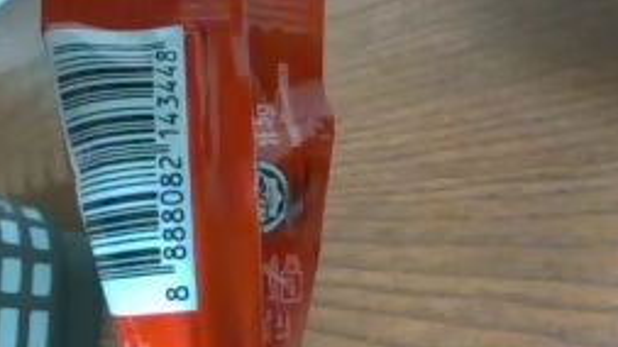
Query: Horizontally speaking, does the red stick packet at 186,50 need to move left or right to be in the middle of the image?
Result: Right
Query: how far and which way, in camera directions (left/right, up/down, forward/back), is the barcode at 120,79 from the red stick packet at 186,50?
Result: 0.7 cm to the left, then 0.3 cm down, then 0.0 cm forward
